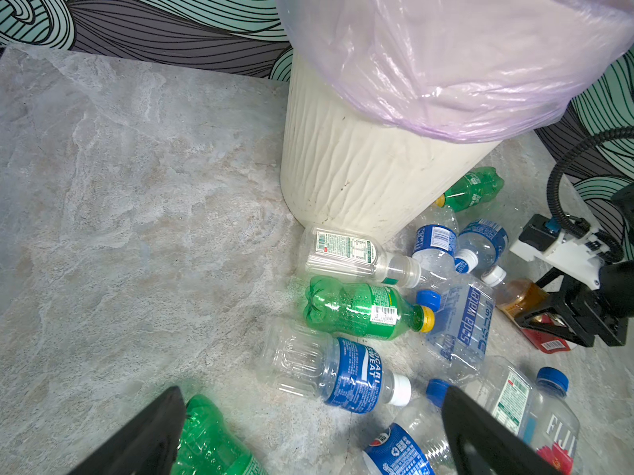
### Checking: how far is the green bottle at (362, 310) from the Pocari bottle at (312, 364)?
7.9 cm

### What is the distance between the camera and the Pocari bottle at (312, 364)?
26.0 cm

### Give an estimate of the overall length of the green bottle at (362, 310).
16.1 cm

